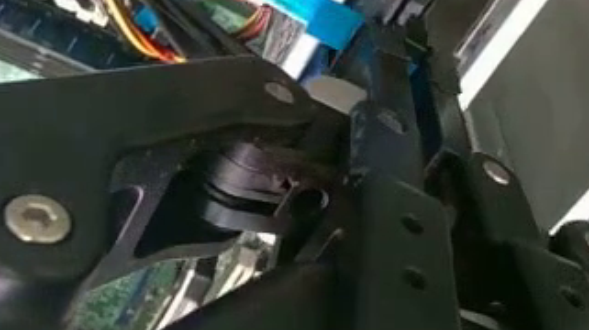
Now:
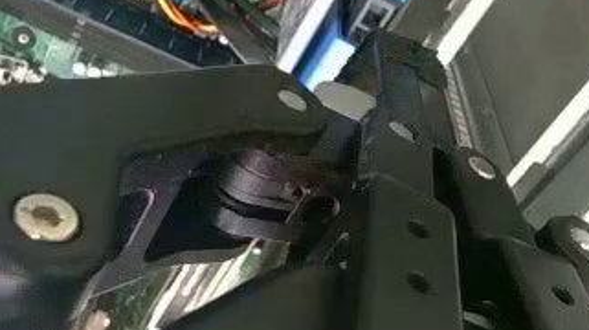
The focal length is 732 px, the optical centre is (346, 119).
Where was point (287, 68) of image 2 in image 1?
hidden
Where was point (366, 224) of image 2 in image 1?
on the gripper
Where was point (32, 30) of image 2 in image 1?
out of view
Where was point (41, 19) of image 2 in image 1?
out of view
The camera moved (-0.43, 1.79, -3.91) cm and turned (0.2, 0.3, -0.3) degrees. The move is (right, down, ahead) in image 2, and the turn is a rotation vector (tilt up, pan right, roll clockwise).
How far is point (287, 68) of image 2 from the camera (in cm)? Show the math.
Match in image 1: hidden, so can't triangulate
Depth ≈ 23.0 cm
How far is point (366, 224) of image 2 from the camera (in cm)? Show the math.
Match in image 1: it moves with the camera, so can't triangulate
Depth ≈ 8.7 cm
